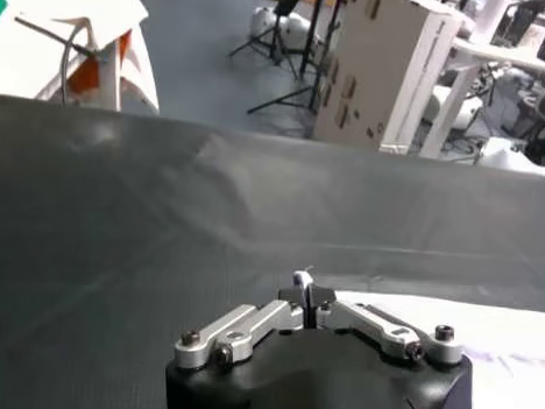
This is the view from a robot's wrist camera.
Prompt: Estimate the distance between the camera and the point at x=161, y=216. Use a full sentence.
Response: The point at x=161, y=216 is at a depth of 1.0 feet.

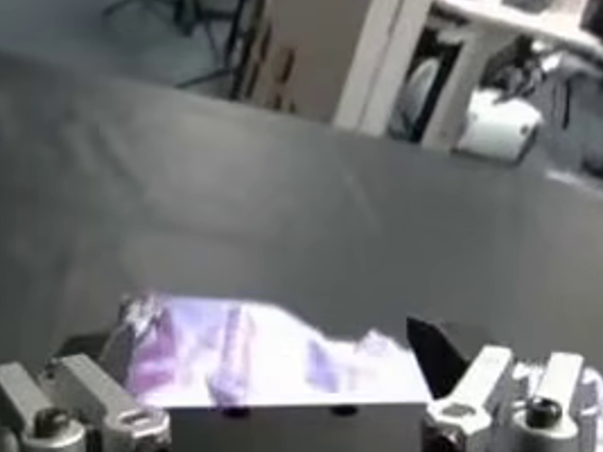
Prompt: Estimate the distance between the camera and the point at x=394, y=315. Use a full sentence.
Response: The point at x=394, y=315 is at a depth of 1.4 feet.

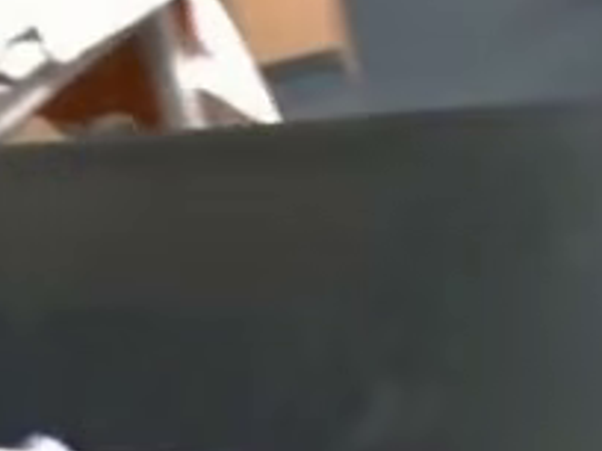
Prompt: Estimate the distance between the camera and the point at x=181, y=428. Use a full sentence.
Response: The point at x=181, y=428 is at a depth of 1.2 feet.

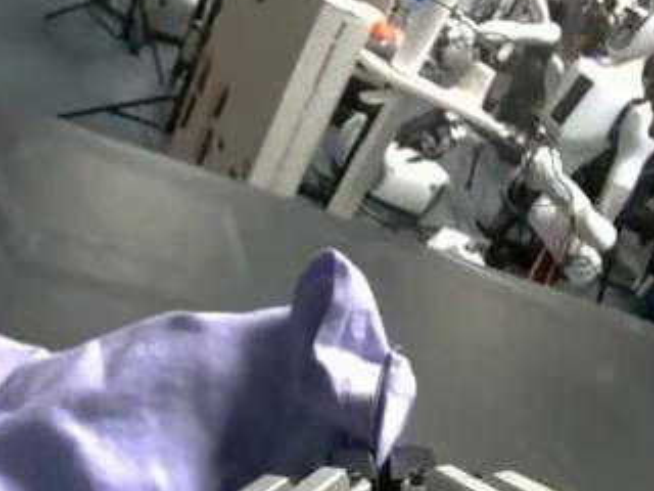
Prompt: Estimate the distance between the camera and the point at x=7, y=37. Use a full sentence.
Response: The point at x=7, y=37 is at a depth of 8.9 feet.

